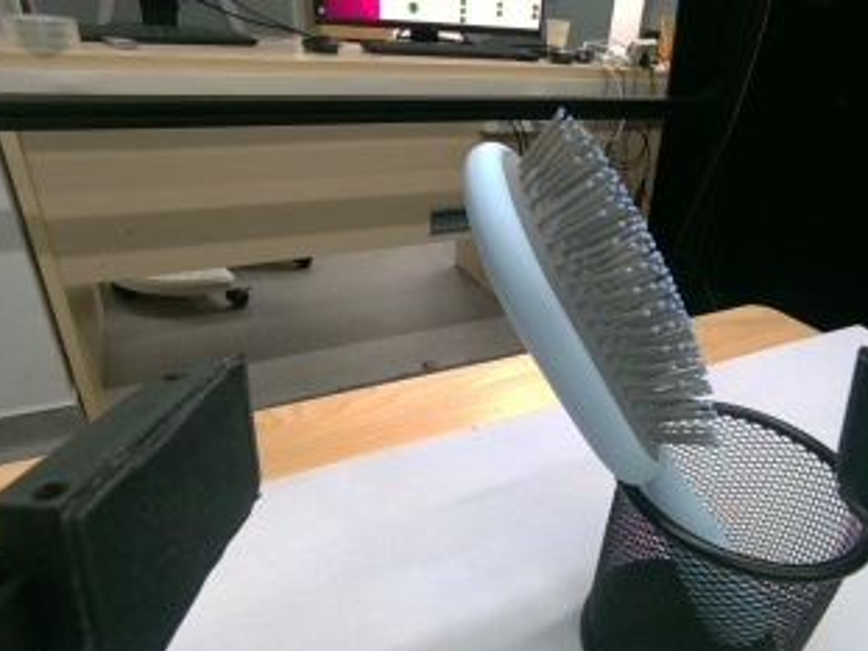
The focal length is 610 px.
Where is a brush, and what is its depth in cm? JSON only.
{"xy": [579, 275], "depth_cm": 15.8}
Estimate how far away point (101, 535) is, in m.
0.056
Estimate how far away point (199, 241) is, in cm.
126.5
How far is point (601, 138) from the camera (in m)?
1.592
